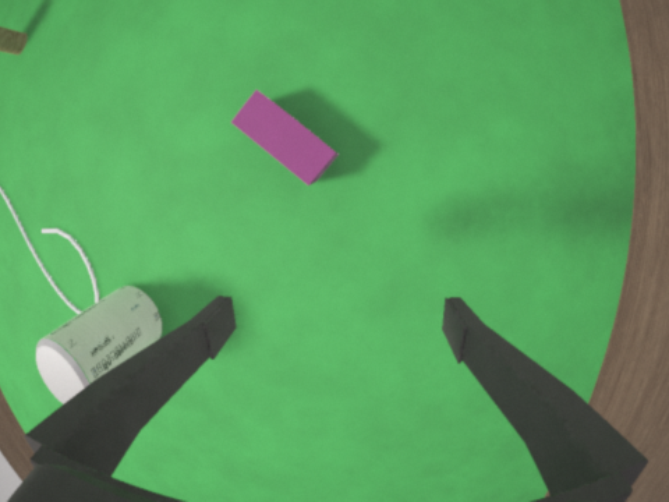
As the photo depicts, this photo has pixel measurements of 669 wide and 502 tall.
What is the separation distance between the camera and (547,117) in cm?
22.3

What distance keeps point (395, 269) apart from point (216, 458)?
0.325 metres

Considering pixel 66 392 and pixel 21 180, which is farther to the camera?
pixel 21 180

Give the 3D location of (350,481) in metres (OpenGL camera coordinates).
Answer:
(0.013, -0.284, -0.340)

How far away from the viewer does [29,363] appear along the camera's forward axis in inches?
13.43

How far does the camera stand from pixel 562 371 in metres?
0.285

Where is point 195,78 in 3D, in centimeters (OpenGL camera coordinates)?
(-11.9, 14.2, -23.5)

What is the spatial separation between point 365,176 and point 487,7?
7.22 inches

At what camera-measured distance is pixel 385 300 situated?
0.273 m

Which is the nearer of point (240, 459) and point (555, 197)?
point (555, 197)

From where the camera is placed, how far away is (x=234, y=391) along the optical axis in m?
0.310

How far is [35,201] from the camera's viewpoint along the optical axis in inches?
10.75

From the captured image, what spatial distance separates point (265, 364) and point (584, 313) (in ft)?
1.067

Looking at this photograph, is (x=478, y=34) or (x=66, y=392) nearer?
(x=66, y=392)

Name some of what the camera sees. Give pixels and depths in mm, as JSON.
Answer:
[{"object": "can", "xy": [98, 340], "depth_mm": 203}, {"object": "block", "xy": [285, 138], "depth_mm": 207}]

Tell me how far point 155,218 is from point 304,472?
12.82 inches

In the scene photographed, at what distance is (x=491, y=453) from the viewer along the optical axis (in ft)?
1.048

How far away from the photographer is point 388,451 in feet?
1.053
